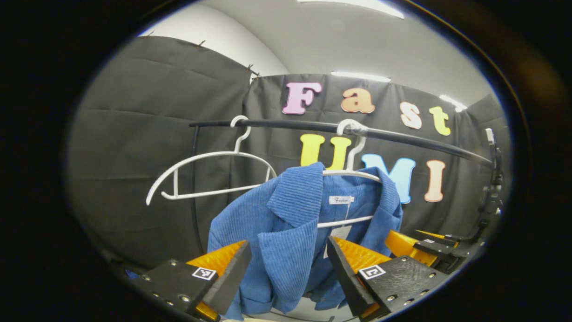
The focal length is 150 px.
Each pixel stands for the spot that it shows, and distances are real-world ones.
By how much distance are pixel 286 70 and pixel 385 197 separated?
3015 millimetres

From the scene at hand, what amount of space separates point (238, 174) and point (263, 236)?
99.8 centimetres

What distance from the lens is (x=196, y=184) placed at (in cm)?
86.3

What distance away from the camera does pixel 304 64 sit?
2.33 metres

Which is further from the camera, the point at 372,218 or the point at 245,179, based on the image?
the point at 245,179

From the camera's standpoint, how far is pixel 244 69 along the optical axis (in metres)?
1.14

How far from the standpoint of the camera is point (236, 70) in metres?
1.07

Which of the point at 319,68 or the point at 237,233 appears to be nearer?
the point at 237,233

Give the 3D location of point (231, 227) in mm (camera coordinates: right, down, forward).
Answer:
(-75, 101, 174)

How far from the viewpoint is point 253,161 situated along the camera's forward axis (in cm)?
106.3

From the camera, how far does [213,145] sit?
980 millimetres

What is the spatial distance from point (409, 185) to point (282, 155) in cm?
89.1

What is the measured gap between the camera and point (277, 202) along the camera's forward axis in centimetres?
17.1

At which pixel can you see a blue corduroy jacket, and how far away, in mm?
(288, 236), 153 mm

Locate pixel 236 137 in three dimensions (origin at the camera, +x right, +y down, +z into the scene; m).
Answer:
(-0.400, -0.220, 1.147)

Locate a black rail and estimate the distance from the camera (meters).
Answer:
(409, 141), 0.197 meters

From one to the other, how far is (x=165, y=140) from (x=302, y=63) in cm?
281.0

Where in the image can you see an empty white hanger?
[209,174]

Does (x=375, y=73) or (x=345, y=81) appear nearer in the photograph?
(x=345, y=81)

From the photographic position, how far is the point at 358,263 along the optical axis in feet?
0.26
